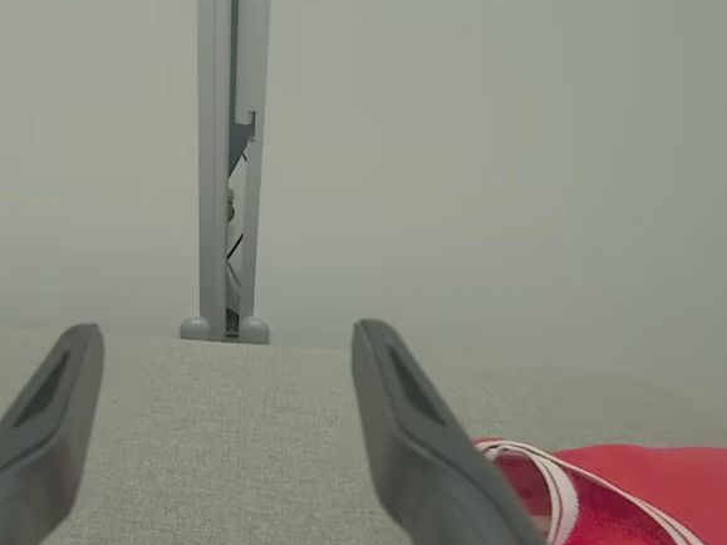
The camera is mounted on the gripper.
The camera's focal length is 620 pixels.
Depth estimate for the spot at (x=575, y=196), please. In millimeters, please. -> 765mm
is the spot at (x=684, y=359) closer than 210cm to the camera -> yes
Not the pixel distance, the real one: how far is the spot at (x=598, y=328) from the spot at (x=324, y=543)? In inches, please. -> 24.2in
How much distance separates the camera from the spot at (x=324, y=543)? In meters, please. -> 0.305m
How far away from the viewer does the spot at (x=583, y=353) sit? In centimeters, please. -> 84.7cm
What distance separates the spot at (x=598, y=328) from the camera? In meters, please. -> 0.838m
